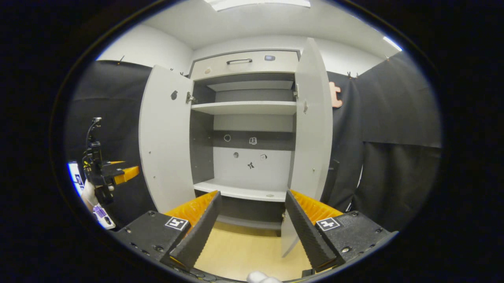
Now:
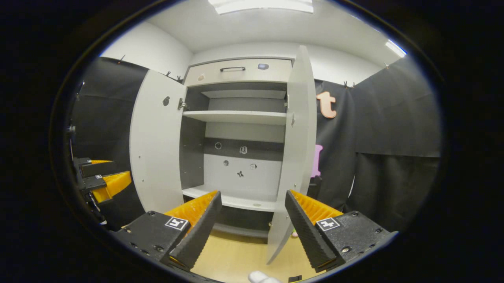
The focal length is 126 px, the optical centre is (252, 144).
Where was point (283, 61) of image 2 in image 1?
[289, 53]
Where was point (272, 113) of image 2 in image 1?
[282, 102]
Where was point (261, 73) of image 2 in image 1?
[268, 64]
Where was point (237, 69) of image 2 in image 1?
[244, 61]
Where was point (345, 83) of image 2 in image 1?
[348, 74]
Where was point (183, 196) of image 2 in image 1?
[195, 191]
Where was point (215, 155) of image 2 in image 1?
[225, 147]
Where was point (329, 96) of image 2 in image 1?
[334, 86]
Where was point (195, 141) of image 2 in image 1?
[204, 134]
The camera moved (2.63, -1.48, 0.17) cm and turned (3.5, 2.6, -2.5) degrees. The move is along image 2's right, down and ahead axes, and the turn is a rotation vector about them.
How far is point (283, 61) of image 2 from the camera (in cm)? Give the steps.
In image 1: (289, 53)
Lens distortion: too large to triangulate
Depth ≈ 44.6 cm
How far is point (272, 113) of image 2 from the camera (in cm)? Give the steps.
In image 1: (282, 102)
Lens distortion: too large to triangulate
Depth ≈ 45.4 cm
